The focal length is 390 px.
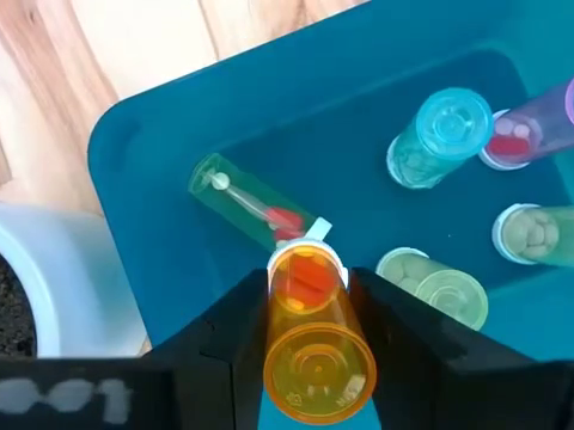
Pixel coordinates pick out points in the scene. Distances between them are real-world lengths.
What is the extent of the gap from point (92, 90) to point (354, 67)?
0.13m

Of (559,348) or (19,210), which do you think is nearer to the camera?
(19,210)

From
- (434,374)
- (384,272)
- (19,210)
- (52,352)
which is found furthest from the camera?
(384,272)

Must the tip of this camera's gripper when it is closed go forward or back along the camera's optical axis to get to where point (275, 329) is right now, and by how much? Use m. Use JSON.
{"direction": "back", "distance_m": 0.028}

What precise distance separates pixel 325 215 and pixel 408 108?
62 millimetres

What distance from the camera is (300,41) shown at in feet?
0.40

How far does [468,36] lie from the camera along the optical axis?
167mm

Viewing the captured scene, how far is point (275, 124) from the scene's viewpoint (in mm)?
181

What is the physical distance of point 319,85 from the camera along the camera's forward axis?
0.17 m

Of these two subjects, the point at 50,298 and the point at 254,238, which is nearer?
the point at 50,298

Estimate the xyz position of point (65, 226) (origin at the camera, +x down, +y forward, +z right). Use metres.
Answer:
(0.004, 0.151, -0.088)

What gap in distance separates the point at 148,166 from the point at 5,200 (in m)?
0.10

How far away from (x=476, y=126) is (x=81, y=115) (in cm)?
17.8

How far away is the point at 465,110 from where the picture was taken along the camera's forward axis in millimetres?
117

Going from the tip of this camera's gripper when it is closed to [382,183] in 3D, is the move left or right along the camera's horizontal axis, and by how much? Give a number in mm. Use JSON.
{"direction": "right", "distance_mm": 36}

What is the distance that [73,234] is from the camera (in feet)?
0.49

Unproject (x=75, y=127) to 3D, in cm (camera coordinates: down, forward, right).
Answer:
(-4.4, 19.2, -10.6)

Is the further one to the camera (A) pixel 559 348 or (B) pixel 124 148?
(A) pixel 559 348

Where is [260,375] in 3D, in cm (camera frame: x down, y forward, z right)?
(3.5, 8.3, -0.6)

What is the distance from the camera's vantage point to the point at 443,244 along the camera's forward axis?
17.7cm

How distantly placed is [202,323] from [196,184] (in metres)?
0.11

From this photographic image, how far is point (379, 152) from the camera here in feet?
0.59

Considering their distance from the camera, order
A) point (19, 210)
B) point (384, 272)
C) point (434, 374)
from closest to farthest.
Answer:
1. point (434, 374)
2. point (19, 210)
3. point (384, 272)

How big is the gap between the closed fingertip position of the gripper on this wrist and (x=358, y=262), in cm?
7.4

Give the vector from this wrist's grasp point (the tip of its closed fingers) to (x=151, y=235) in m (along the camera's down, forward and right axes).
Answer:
(-0.013, 0.030, -0.057)

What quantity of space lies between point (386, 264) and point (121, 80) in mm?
156

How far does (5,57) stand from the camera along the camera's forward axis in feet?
0.64
